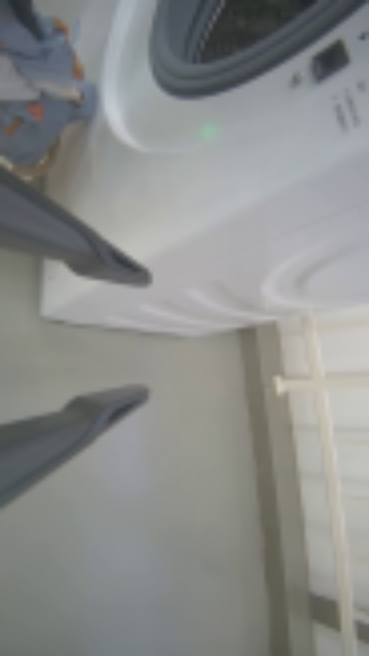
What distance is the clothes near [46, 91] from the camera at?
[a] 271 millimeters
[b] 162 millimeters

a

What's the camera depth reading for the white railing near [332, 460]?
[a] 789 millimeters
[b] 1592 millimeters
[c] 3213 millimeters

a

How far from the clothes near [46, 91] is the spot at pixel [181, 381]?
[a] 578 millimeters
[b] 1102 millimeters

a

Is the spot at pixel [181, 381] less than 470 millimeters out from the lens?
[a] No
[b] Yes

a

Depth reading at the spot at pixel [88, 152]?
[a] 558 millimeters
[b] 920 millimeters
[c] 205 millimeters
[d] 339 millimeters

d

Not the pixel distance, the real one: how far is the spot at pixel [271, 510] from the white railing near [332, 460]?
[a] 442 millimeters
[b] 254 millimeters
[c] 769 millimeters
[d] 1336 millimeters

b

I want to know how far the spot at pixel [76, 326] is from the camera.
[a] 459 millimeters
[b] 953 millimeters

a

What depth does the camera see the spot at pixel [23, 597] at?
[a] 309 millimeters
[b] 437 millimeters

a

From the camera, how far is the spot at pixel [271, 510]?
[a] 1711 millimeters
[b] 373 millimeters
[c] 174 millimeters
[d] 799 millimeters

d

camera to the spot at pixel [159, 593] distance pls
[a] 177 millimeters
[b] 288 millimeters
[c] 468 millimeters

c

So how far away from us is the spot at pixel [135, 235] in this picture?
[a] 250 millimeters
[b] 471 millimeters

a

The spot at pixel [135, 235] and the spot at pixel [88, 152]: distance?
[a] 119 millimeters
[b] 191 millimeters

b

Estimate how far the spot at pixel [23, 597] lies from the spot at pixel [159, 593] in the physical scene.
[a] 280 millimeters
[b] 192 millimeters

a

